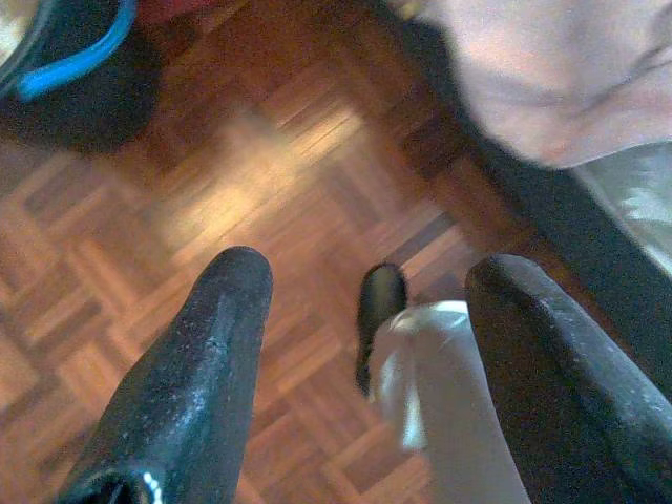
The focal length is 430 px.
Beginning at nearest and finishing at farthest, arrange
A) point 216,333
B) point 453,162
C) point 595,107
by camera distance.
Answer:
point 216,333 < point 595,107 < point 453,162

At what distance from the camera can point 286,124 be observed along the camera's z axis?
640mm

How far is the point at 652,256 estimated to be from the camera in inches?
14.08

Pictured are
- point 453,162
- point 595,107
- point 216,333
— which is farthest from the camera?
point 453,162

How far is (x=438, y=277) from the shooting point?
0.639 metres

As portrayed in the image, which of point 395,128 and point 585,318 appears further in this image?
point 395,128

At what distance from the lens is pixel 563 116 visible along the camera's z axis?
25.9 cm

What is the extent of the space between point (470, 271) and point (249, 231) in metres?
0.567

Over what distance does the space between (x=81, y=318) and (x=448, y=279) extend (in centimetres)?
56.9

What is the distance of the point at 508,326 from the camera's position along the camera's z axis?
0.083 metres

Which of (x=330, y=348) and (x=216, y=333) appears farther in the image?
(x=330, y=348)

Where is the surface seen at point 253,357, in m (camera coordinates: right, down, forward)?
(-0.016, 0.020, 0.079)

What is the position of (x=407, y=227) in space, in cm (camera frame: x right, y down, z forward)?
(10.5, -3.3, 63.9)

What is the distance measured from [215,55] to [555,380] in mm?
693

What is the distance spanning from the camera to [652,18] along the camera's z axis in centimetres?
19.9

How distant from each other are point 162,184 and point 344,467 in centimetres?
51.8

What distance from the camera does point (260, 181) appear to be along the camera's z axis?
642 mm

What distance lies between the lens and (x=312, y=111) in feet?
2.097

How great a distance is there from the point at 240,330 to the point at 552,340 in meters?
0.051

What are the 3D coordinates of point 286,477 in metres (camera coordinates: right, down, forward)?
(-0.081, 0.354, 0.653)

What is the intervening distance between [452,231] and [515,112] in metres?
0.346

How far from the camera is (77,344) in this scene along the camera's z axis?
65.4 centimetres

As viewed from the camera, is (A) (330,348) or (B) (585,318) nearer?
(B) (585,318)
